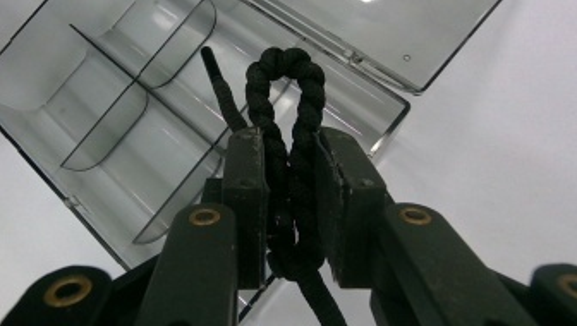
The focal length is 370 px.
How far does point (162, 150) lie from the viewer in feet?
0.667

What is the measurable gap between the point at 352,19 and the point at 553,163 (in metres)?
0.119

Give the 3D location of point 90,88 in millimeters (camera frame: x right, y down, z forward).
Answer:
(-121, -46, 219)

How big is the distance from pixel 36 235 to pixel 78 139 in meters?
0.061

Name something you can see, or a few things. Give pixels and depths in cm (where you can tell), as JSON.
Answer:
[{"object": "black knotted cord", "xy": [287, 103]}, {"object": "box", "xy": [66, 88], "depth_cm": 22.2}]

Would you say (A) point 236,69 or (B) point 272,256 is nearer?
(B) point 272,256

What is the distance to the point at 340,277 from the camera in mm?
77

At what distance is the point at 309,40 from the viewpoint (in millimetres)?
157

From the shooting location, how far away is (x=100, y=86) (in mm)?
218

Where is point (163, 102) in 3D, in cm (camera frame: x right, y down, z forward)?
(-7.1, -3.5, 20.7)

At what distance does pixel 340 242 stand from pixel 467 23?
168mm

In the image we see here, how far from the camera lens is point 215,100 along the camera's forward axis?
20.4cm

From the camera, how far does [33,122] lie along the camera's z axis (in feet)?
0.715

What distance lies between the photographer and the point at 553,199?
171 mm

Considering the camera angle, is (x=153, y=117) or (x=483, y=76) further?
(x=153, y=117)

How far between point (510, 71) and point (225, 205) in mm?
173

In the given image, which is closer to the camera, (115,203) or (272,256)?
(272,256)

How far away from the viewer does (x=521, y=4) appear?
19.1 cm
